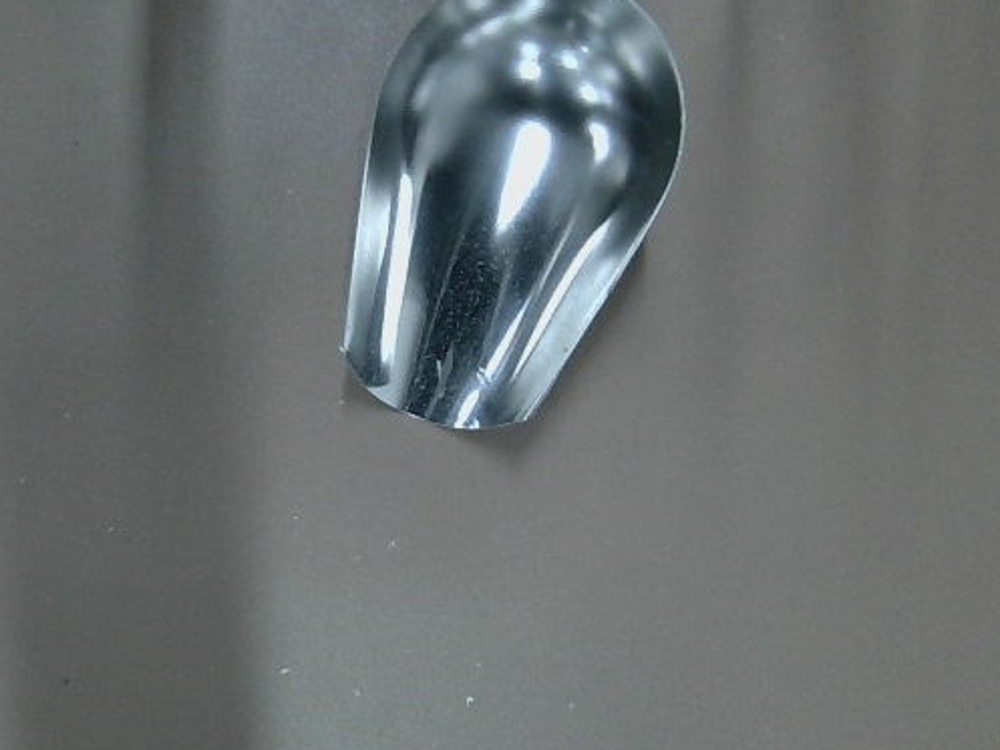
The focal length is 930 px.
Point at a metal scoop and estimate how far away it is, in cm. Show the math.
Pixel: (526, 131)
Edge pixels: (369, 159), (653, 216)
Apparent span = √((653 − 369)² + (216 − 159)²) = 290 px
True span ≈ 9.6 cm
Depth = focal length × true span / apparent span = 930 × 9.6 / 290 = 30.8 cm
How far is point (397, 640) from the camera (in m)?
0.33
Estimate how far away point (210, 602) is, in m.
0.33
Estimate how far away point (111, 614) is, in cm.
33.2
